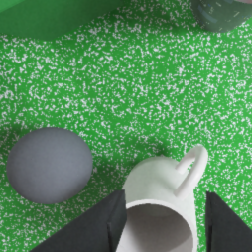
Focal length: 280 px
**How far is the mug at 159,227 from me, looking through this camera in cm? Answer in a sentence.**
The z-distance from the camera to the mug at 159,227 is 27.3 cm.

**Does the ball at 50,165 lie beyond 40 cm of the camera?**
no

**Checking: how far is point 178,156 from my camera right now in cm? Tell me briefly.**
The scene depth at point 178,156 is 27.9 cm.

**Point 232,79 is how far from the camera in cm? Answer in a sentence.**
From where the picture was taken, point 232,79 is about 25.2 cm away.

